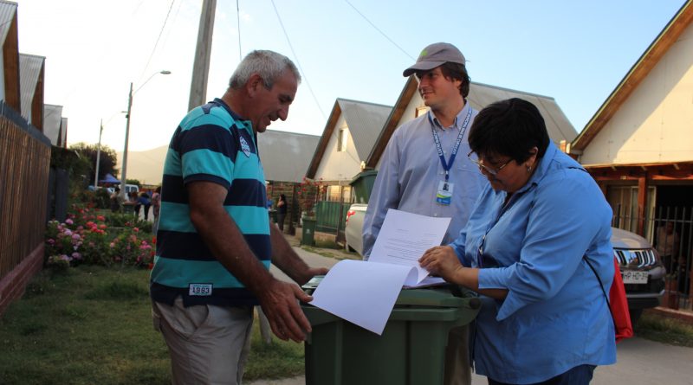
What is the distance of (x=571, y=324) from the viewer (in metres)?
1.96

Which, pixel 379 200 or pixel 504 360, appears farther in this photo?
pixel 379 200

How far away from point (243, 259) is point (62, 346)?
12.8 feet

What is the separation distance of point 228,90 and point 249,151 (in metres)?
0.32

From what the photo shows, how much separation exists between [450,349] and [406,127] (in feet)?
3.89

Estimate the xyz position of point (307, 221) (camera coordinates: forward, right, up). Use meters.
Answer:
(19.11, -1.33, -0.99)

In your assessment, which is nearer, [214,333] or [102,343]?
[214,333]

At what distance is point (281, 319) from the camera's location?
1977mm

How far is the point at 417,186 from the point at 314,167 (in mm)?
25374

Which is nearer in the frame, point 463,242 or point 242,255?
point 242,255

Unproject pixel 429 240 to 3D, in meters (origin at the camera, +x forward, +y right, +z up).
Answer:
(2.33, 0.34, -0.20)

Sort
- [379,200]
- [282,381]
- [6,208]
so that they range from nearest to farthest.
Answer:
[379,200] → [282,381] → [6,208]

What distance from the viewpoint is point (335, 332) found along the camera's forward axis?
7.00 ft

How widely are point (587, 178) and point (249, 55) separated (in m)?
1.40

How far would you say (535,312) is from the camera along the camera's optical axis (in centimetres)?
199

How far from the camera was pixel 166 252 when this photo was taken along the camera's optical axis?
212 centimetres

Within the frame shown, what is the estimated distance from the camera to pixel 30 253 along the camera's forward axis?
25.6ft

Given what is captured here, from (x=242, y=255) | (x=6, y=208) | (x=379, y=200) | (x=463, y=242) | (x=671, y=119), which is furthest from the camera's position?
(x=671, y=119)

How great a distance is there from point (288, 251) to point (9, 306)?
16.0 ft

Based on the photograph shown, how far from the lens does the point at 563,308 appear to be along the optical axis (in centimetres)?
197

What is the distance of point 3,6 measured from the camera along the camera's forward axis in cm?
1342

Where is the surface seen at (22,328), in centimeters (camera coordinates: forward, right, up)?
(548, -314, -132)

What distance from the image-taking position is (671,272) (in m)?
8.69
